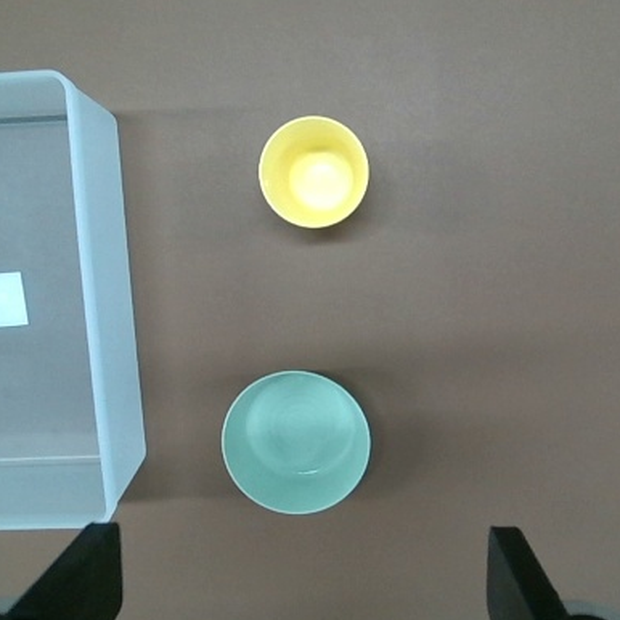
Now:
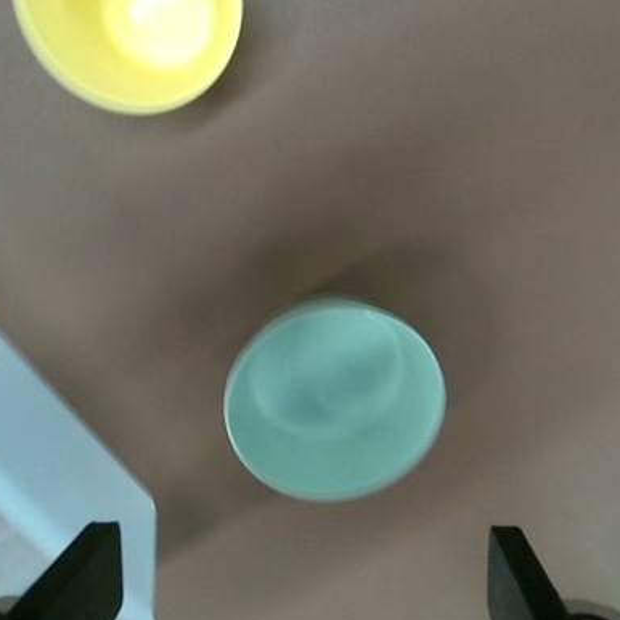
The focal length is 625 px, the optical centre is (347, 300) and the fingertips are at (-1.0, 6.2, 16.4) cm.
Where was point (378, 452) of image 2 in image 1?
[305, 494]
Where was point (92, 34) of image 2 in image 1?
[282, 173]
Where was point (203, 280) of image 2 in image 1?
[260, 330]
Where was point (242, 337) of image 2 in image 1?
[261, 377]
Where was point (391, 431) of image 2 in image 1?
[319, 486]
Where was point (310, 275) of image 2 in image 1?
[322, 359]
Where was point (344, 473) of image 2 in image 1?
[277, 496]
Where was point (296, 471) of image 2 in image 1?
[248, 478]
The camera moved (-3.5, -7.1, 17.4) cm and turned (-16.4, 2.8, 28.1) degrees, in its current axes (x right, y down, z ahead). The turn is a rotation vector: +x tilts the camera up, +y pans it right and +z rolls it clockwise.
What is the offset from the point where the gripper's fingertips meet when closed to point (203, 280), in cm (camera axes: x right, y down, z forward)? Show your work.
In image 1: (260, 330)
Lens distortion: small
Without the rotation = (260, 330) rotated by (16.4, -2.8, -28.1) degrees = (209, 202)
Parallax in y = 202 − 280 = -78 px
Pixels from centre = 202 − 300 = -98 px
Depth = (focal length × move down − pixels from centre × move ahead) / parallax = (625 × (-7.1) − (-98) × 17.4) / (-78) = (-4437.5 − (-1705.2)) / (-78) = -2732.3 / (-78) = 35.0 cm
Right of the camera = (x − centre x) × depth / focal length = (203 − 347) × 35.0 / 625 = -8.1 cm
Down from the camera = (y − centre y) × depth / focal length = (280 − 300) × 35.0 / 625 = -1.1 cm
Offset = (right, down, depth) − fingertips = (-8.1, -1.1, 35.0) − (-1.0, 6.2, 16.4) = (-7.1, -7.3, 18.6) cm
Between the fingers? no
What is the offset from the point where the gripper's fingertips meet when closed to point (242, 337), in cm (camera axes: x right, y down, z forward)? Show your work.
In image 1: (261, 377)
Lens distortion: small
Without the rotation = (261, 377) rotated by (16.4, -2.8, -28.1) degrees = (234, 243)
Parallax in y = 243 − 337 = -94 px
Pixels from centre = 243 − 300 = -57 px
Depth = (focal length × move down − pixels from centre × move ahead) / parallax = (625 × (-7.1) − (-57) × 17.4) / (-94) = (-4437.5 − (-991.8)) / (-94) = -3445.7 / (-94) = 36.7 cm
Right of the camera = (x − centre x) × depth / focal length = (242 − 347) × 36.7 / 625 = -6.2 cm
Down from the camera = (y − centre y) × depth / focal length = (337 − 300) × 36.7 / 625 = 2.2 cm
Offset = (right, down, depth) − fingertips = (-6.2, 2.2, 36.7) − (-1.0, 6.2, 16.4) = (-5.2, -4.0, 20.3) cm
Between the fingers? no
